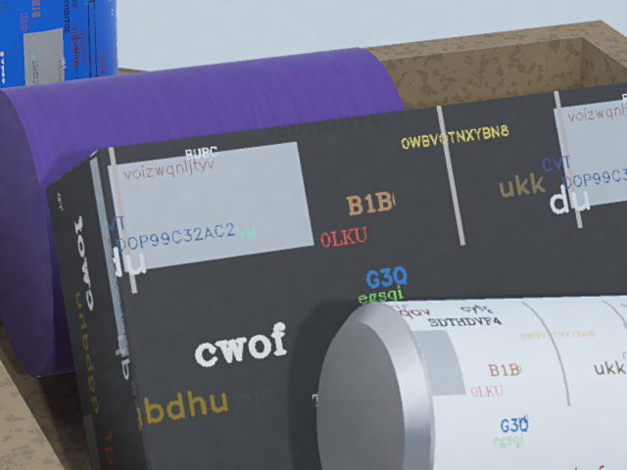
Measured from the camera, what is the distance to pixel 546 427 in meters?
0.531

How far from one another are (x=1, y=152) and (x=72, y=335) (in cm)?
8.8

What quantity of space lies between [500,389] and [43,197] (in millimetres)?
188

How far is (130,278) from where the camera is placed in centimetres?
59.7

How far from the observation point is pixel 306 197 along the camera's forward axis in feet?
2.012

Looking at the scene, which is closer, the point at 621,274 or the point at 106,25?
the point at 621,274

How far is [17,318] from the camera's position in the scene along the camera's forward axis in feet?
2.374

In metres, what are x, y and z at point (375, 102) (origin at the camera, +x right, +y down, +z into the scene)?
(0.017, -0.037, 0.712)

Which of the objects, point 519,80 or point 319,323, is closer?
point 319,323

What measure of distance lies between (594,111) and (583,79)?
18.2cm

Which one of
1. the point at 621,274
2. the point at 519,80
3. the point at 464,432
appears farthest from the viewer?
the point at 519,80

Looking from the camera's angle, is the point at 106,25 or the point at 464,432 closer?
the point at 464,432

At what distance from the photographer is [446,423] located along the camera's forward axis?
0.522m

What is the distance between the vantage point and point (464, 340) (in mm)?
532

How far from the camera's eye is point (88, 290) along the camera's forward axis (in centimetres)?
62.4

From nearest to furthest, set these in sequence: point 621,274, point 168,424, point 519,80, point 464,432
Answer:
point 464,432, point 168,424, point 621,274, point 519,80

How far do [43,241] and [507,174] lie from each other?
131mm

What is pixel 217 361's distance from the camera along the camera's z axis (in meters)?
0.601

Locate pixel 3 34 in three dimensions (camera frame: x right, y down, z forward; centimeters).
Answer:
(-10.0, -6.4, 81.7)

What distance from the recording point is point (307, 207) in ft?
2.012

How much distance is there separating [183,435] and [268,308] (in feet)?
0.121

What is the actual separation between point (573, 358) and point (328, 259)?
9.3 cm

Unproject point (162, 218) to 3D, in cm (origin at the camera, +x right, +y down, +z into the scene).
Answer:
(-3.6, -0.4, 60.2)
